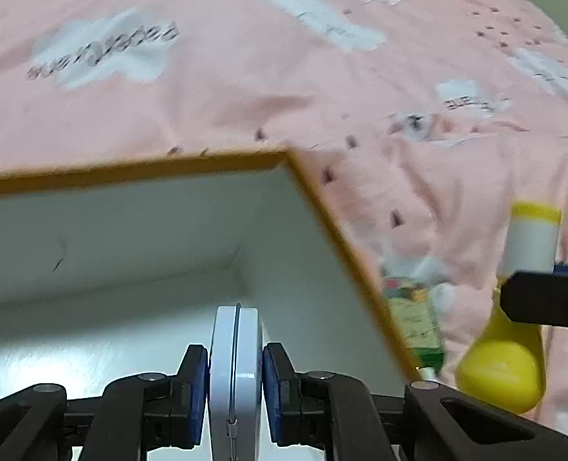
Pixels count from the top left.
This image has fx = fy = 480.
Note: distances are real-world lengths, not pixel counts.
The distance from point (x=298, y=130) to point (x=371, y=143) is 7.7 cm.
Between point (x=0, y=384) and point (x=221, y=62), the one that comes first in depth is point (x=0, y=384).
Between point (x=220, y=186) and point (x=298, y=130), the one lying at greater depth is point (x=298, y=130).
